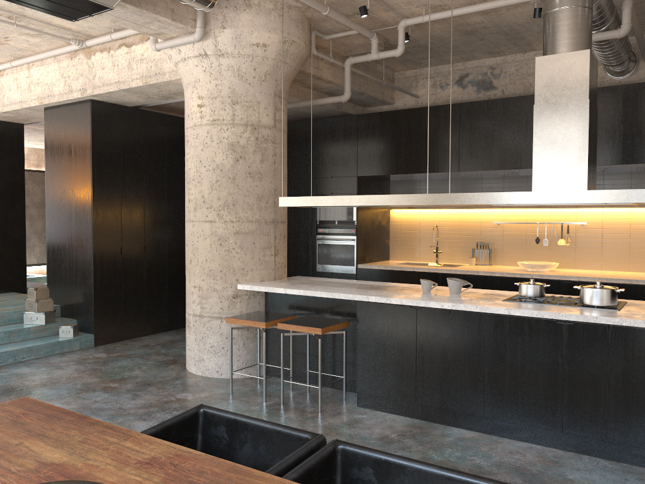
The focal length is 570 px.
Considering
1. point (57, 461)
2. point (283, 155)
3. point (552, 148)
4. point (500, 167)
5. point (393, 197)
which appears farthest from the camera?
point (500, 167)

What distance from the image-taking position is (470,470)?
363 centimetres

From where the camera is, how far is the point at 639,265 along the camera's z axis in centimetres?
696

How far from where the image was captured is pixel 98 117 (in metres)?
7.01

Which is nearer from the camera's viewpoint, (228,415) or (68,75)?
(228,415)

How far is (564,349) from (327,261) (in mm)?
4629

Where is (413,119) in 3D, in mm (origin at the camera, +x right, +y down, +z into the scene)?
(1173, -1588, 7438)

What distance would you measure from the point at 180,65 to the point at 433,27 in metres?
2.93

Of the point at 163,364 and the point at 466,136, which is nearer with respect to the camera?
the point at 163,364

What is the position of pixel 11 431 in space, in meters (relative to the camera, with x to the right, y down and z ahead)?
(-1.20, 0.74, 2.22)

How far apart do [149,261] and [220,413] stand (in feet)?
18.2

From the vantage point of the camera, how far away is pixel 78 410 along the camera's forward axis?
15.5ft

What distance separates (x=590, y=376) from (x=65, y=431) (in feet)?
10.6

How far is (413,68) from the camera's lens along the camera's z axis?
8469 millimetres

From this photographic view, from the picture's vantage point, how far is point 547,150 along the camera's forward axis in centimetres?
420

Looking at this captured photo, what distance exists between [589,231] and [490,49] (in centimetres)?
267

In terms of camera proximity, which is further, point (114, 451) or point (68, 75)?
point (68, 75)

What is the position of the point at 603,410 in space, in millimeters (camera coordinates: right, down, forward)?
(1852, 1112, 3791)

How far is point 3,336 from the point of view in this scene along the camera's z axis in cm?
646

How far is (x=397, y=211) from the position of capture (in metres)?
8.72

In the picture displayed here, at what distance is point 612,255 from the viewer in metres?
7.12

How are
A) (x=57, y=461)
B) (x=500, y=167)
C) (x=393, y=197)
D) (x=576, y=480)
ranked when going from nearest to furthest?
(x=57, y=461) → (x=576, y=480) → (x=393, y=197) → (x=500, y=167)

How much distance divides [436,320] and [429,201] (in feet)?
3.15
